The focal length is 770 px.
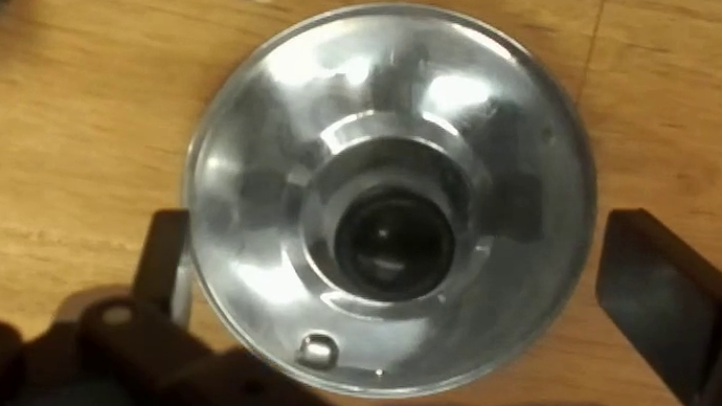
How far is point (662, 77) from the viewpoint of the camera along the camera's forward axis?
18.5 centimetres

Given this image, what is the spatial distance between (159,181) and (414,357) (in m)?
0.07

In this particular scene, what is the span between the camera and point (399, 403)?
0.675 feet

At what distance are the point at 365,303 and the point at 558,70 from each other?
0.07 meters

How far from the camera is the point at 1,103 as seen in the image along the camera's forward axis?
6.99 inches

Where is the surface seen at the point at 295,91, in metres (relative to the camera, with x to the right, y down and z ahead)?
(-0.015, -0.025, 0.170)

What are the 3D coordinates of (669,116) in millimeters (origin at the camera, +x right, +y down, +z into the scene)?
(71, -20, 188)

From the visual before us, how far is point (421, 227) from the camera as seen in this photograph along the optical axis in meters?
0.16

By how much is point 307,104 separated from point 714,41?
0.306ft

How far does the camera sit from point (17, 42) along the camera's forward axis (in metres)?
0.17

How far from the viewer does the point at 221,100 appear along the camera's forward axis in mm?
173

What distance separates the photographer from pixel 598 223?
0.638 ft

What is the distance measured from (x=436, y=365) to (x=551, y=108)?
66 millimetres

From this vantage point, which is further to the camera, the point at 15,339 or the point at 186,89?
the point at 186,89

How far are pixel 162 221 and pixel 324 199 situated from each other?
40 millimetres

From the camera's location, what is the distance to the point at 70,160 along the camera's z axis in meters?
0.18

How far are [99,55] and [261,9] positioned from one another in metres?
0.04

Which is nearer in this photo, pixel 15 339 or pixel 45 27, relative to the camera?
pixel 15 339

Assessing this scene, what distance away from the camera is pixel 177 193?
0.19m

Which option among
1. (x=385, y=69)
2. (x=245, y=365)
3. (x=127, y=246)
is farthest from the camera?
(x=127, y=246)

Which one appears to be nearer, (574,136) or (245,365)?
(245,365)

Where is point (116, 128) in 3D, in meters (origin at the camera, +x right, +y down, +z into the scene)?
(-0.060, -0.018, 0.181)

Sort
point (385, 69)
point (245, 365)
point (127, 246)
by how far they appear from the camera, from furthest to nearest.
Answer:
1. point (127, 246)
2. point (385, 69)
3. point (245, 365)
